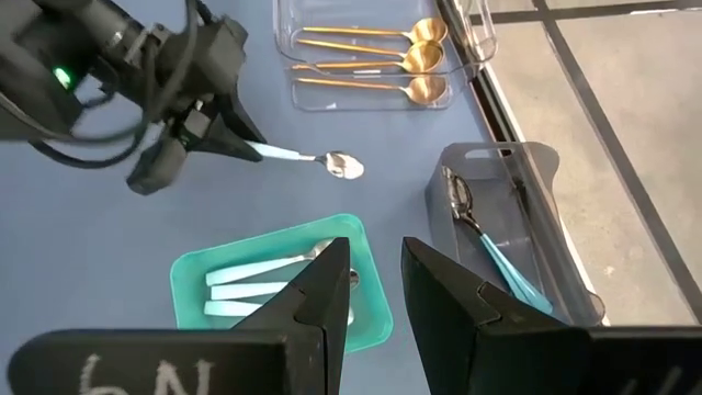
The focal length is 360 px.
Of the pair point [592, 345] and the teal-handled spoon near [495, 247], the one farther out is the teal-handled spoon near [495, 247].
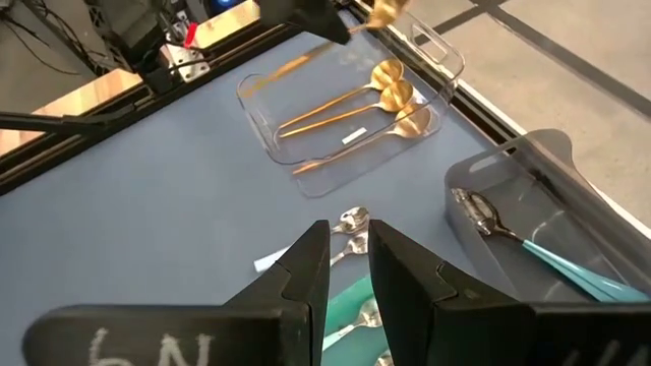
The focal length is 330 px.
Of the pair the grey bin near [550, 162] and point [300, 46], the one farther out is point [300, 46].
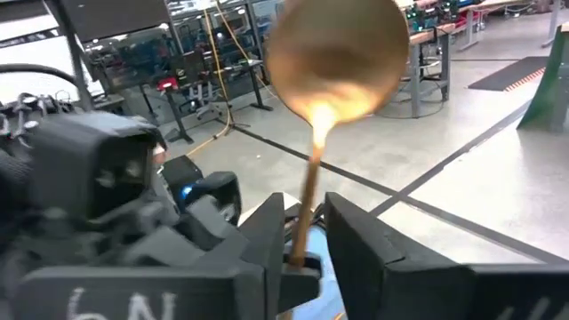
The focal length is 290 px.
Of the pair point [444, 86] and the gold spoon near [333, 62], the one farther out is point [444, 86].
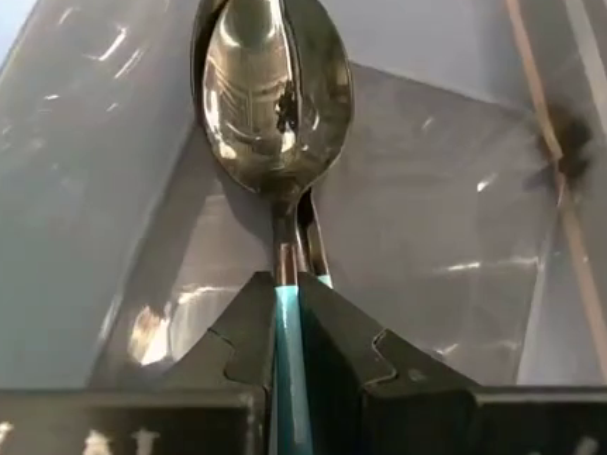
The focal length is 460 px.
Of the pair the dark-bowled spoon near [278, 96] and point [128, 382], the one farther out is point [128, 382].
